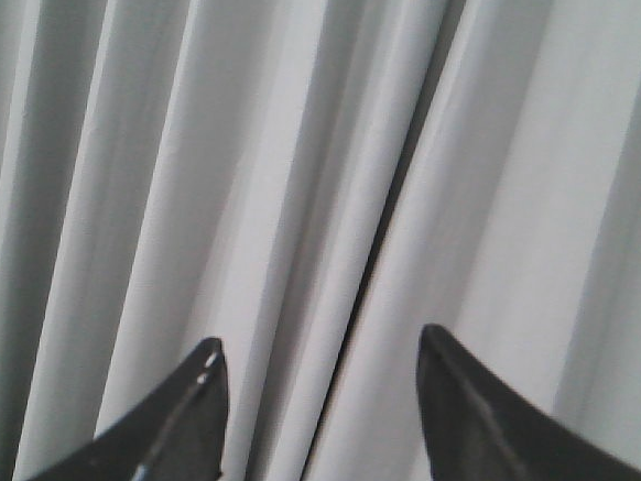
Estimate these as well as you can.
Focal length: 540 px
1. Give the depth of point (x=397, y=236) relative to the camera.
57.5 cm
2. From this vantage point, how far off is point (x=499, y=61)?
56.3 cm
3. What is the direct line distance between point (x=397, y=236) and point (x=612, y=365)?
27.7 cm
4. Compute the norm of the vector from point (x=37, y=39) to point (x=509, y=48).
51.2 cm
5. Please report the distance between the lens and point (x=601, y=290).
57.1 cm
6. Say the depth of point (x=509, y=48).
56.4 cm
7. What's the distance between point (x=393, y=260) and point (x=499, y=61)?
23.5 cm
